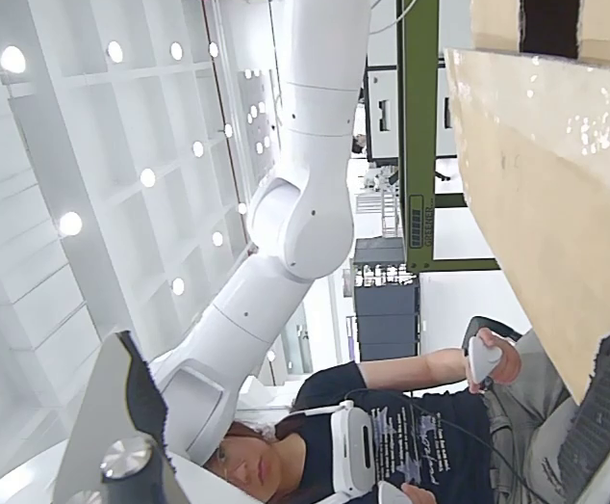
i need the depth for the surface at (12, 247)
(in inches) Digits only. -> 189.0
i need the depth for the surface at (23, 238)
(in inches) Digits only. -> 193.2
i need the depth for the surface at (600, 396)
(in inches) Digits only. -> 3.2
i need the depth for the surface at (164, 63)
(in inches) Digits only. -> 267.8
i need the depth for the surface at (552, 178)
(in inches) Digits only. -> 6.3
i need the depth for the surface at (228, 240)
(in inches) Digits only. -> 311.7
